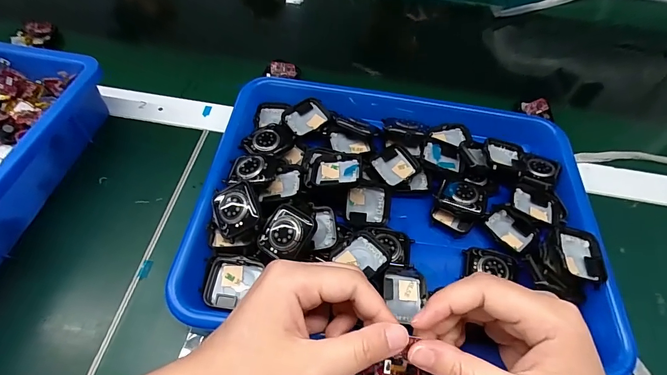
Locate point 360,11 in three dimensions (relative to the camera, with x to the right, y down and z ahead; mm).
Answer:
(86, -565, 1153)

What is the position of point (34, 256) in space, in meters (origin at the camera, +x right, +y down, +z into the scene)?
(-0.252, 0.058, 0.302)

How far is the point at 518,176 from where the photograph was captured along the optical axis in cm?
31.9

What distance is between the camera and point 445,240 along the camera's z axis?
0.995 feet

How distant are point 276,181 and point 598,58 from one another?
88.9 cm

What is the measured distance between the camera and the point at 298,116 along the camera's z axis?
0.35 m

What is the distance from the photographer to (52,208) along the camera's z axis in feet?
1.04

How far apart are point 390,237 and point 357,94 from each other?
17.4 centimetres

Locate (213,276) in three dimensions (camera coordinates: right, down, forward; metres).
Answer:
(-0.088, 0.065, 0.261)

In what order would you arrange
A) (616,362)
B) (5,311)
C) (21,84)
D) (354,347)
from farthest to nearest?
(21,84) > (5,311) > (616,362) > (354,347)

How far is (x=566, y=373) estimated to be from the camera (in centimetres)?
17.1

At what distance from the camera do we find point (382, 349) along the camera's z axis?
0.601 feet

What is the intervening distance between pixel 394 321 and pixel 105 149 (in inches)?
13.11

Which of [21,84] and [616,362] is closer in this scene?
[616,362]

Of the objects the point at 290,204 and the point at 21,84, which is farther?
the point at 21,84

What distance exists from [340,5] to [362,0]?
0.231 ft

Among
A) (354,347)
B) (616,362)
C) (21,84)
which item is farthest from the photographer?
(21,84)

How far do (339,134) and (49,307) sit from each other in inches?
11.99

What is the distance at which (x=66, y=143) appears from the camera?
322mm

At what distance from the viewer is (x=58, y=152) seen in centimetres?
31.6

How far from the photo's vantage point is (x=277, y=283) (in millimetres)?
185

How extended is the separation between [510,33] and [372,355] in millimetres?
864

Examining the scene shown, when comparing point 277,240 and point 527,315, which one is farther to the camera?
point 277,240
